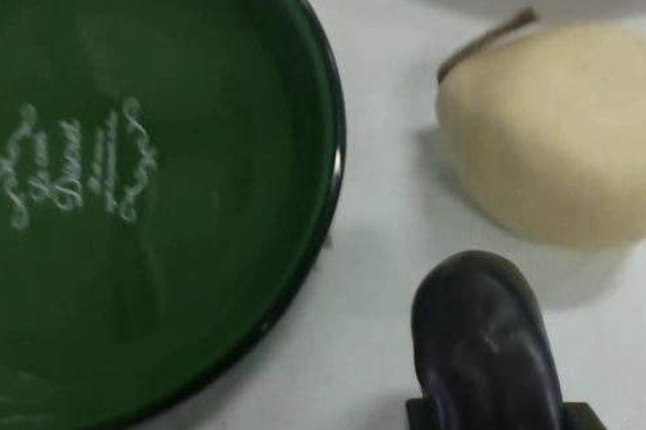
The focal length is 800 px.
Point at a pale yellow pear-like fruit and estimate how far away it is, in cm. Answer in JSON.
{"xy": [572, 132], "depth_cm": 24.8}
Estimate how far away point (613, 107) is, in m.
0.25
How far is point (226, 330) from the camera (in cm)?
28.0
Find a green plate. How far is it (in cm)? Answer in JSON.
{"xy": [130, 210], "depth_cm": 30.6}
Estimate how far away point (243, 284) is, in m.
0.29
